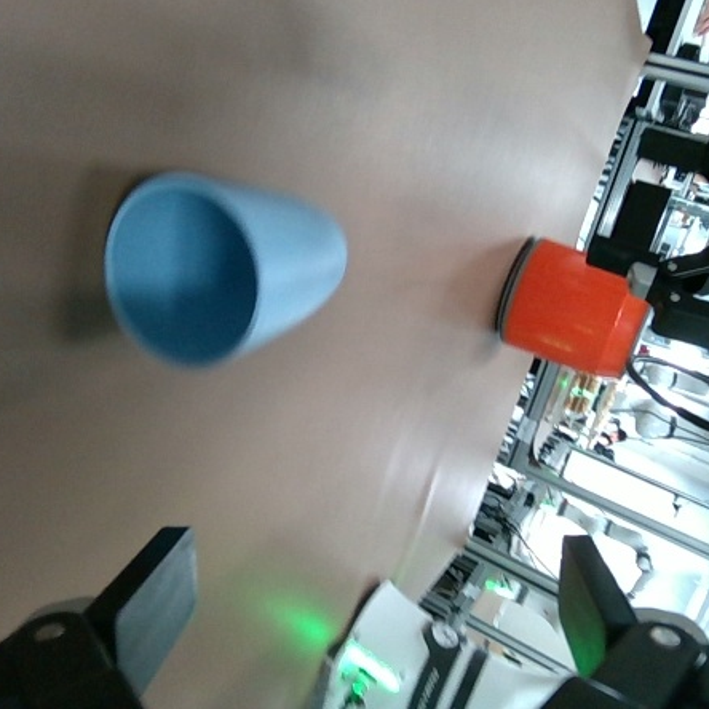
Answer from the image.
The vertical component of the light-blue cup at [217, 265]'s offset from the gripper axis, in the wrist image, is eighty-three millimetres up.
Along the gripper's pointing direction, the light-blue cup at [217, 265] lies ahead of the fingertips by one hundred fifty-one millimetres.
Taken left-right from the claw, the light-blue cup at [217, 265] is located eighty-nine millimetres left.
